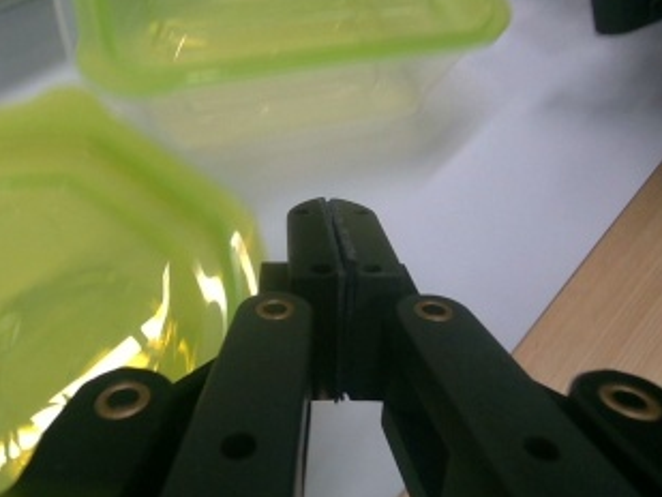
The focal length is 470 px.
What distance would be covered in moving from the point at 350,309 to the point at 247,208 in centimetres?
9.8

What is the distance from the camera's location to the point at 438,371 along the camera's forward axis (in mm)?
65

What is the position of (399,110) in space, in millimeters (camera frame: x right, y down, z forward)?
(30, -62, 213)

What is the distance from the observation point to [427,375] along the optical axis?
67 millimetres

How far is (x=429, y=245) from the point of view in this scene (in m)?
0.185

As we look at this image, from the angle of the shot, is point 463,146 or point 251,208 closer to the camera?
point 251,208

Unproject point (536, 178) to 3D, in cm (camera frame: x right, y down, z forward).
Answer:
(9.0, -3.1, 21.1)

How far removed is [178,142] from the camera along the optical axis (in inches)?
7.18

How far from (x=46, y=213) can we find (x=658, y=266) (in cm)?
26.0

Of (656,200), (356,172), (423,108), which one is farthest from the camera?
(656,200)

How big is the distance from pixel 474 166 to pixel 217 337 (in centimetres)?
13.1

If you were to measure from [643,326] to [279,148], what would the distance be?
170 millimetres

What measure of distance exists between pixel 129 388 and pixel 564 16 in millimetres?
301

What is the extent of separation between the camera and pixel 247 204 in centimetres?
17.6

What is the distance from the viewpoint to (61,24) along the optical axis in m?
0.195

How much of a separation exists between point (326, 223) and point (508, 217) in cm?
11.3

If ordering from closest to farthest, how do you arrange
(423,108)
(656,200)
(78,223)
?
(78,223) < (423,108) < (656,200)

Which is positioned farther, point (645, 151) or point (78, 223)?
point (645, 151)

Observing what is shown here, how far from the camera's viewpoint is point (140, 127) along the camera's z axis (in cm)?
18.2

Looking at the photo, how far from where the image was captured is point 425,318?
78mm

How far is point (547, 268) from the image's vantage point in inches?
7.55

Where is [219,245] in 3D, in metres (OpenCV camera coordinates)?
(-0.041, -0.001, 0.167)

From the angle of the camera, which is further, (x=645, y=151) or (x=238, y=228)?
(x=645, y=151)
